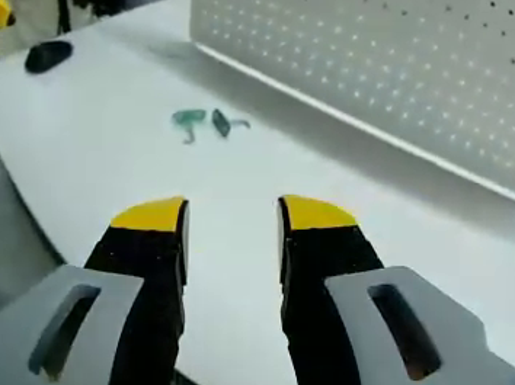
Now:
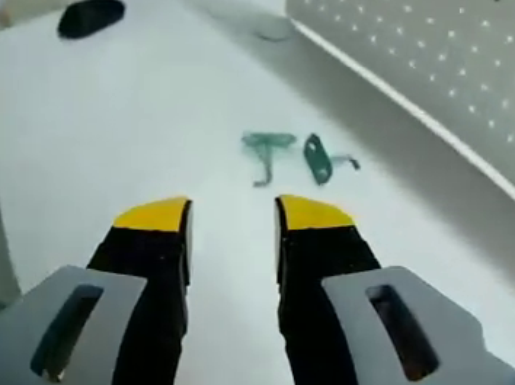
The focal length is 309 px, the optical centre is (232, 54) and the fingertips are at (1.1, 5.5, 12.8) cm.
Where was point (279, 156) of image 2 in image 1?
[197, 126]
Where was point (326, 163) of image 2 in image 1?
[226, 124]
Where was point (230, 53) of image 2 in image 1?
[152, 69]
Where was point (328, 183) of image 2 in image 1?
[228, 136]
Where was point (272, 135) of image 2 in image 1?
[191, 111]
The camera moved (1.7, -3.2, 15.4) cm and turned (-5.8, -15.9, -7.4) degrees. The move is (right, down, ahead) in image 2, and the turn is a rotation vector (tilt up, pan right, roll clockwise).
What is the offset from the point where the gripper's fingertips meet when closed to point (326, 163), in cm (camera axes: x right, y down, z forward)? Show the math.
Match in image 1: (226, 124)
Lens distortion: too large to triangulate
Estimated depth ≈ 21.8 cm
Right of the camera ≈ 7.2 cm
Down from the camera ≈ 8.3 cm
Offset = (right, down, depth) - fingertips = (7.2, 8.3, 21.8) - (1.1, 5.5, 12.8) = (6.1, 2.8, 9.0) cm
Would closing now pinch that exact spot? no
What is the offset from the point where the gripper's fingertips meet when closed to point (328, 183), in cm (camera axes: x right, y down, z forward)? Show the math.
Match in image 1: (228, 136)
Lens distortion: too large to triangulate
Estimated depth ≈ 22.3 cm
Right of the camera ≈ 7.6 cm
Down from the camera ≈ 10.3 cm
Offset = (right, down, depth) - fingertips = (7.6, 10.3, 22.3) - (1.1, 5.5, 12.8) = (6.5, 4.8, 9.5) cm
Would closing now pinch that exact spot? no
